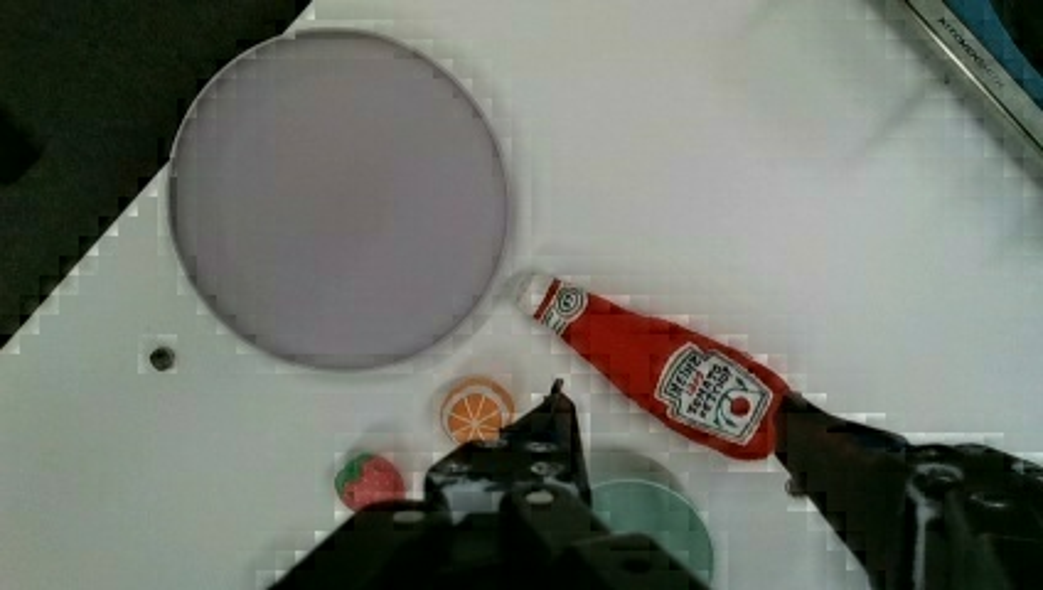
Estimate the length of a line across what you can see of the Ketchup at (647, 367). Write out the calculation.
Physical size ~ 5.8 cm
Opposite edges: (634, 399), (667, 322)
Size in pixels = sqrt((667 - 634)**2 + (399 - 322)**2) = 84 px
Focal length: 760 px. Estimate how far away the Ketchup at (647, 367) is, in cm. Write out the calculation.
Distance from the camera = focal length * physical size / size in pixels = 760 * 5.8 / 84 = 52.5 cm
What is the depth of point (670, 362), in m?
0.52
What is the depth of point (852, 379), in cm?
56.6
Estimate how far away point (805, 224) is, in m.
0.57
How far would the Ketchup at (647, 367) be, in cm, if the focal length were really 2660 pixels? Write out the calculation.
Distance from the camera = focal length * physical size / size in pixels = 2660 * 5.8 / 84 = 183.7 cm
